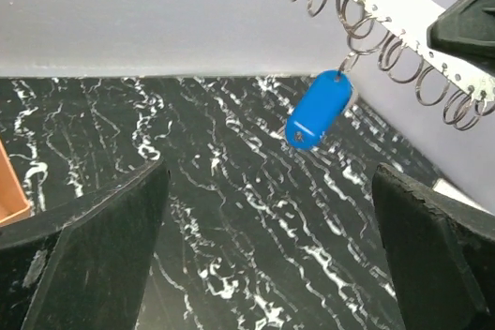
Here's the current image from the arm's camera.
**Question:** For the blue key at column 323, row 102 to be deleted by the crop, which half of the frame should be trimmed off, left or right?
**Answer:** right

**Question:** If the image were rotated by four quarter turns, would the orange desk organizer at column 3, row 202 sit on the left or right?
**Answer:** left

